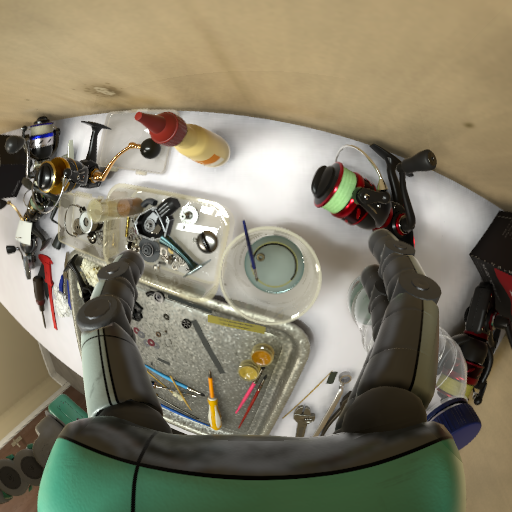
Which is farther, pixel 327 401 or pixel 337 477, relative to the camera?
pixel 327 401

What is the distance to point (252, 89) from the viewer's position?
0.518 feet

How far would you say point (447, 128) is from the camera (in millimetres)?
108

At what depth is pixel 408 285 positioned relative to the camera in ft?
0.224

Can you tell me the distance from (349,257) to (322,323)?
0.088 meters

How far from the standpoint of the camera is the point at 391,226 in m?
0.198

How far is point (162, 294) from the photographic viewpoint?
298mm

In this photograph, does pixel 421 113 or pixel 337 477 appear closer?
pixel 337 477

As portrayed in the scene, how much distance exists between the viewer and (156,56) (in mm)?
110

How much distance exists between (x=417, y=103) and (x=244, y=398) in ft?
1.306

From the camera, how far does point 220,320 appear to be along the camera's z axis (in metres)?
0.294

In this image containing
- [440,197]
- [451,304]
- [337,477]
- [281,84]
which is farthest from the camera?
[451,304]

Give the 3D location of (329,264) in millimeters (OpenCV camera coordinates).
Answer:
(82, 10, 256)

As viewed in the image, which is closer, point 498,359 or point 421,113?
point 421,113

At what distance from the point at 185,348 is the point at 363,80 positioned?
363 mm

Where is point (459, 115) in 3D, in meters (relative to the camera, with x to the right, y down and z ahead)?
(0.122, -0.084, 0.086)

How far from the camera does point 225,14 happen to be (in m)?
0.067

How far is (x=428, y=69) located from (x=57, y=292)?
0.562 meters

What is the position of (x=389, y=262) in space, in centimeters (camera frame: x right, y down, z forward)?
(5.7, 0.3, 9.0)

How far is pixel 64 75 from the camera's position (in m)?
0.116

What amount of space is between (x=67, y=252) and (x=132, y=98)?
0.939 ft

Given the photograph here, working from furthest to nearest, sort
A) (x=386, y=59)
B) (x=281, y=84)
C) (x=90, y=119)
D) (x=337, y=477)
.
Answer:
(x=90, y=119) → (x=281, y=84) → (x=386, y=59) → (x=337, y=477)

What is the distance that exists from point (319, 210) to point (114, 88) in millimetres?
256
